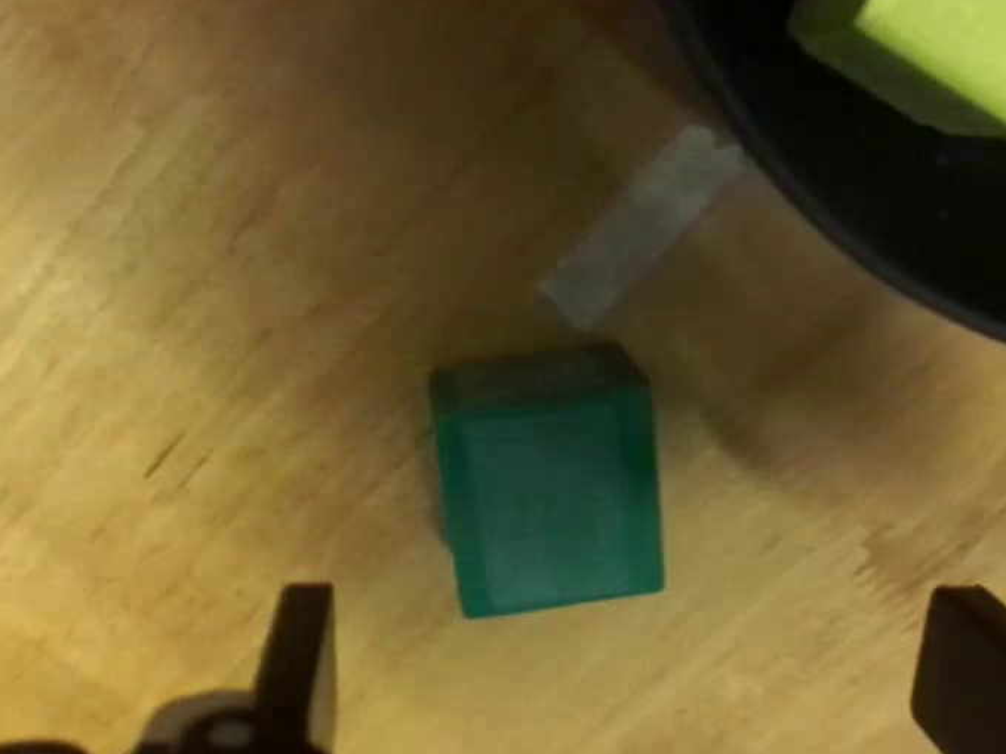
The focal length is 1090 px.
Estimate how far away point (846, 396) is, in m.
0.211
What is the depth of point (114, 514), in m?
0.214
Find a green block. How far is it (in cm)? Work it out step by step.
Location: (554, 507)
Edge pixels: (533, 352), (566, 606)
Size in pixels = sqrt((566 - 533)^2 + (606 - 352)^2) = 256 px
Actual size: about 4.7 cm
Depth = focal length * actual size / size in pixels = 1090 * 4.7 / 256 = 20.0 cm
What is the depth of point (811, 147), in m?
0.159
